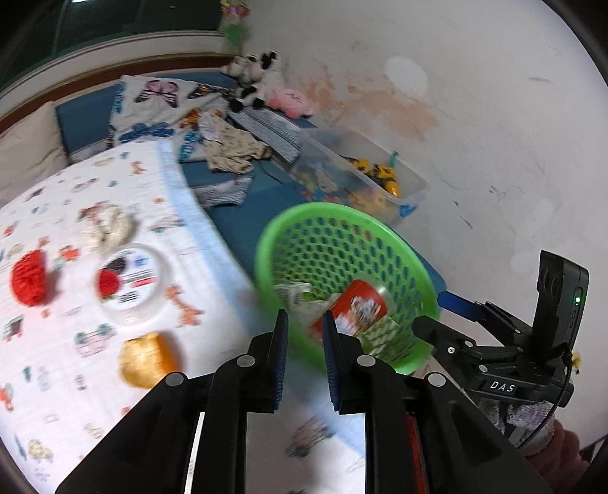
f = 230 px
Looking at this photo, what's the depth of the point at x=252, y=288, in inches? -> 9.5
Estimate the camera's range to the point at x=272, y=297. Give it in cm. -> 22.2
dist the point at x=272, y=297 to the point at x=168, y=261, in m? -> 0.126
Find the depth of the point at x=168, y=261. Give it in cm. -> 23.1
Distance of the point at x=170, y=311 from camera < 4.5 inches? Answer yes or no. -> No.
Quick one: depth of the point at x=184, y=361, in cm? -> 17.5
